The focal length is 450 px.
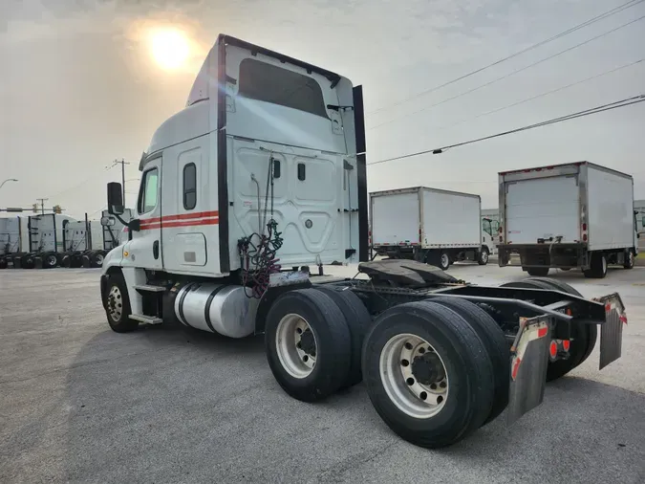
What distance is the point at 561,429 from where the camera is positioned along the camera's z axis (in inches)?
139

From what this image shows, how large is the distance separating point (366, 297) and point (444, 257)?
1767cm

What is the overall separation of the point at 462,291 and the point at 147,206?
5108 mm

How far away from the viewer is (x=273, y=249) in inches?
238

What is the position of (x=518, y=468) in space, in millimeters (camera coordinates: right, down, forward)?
(1274, 1470, 2947)

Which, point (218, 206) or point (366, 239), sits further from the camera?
point (366, 239)

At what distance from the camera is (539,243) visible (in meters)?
14.9

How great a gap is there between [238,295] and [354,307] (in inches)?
75.4

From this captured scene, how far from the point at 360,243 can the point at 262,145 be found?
224 centimetres

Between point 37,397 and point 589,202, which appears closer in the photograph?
point 37,397

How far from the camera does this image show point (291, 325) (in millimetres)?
4605

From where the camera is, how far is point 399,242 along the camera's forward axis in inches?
806

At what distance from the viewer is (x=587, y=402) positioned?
159 inches

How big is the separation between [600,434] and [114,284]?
23.8 ft

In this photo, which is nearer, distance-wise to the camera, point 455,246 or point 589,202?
point 589,202

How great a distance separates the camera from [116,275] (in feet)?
25.8

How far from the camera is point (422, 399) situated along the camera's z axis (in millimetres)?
3432

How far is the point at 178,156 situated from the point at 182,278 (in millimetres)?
1819

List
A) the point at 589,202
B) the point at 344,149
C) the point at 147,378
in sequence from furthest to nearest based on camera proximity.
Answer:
the point at 589,202
the point at 344,149
the point at 147,378

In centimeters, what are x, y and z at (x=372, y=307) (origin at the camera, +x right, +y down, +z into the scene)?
(53, 69, 480)

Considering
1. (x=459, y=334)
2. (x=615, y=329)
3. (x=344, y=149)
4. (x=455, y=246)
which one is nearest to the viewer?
(x=459, y=334)

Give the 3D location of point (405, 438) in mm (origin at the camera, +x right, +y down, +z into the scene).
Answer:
(608, 1437, 3316)

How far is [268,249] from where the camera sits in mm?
5895
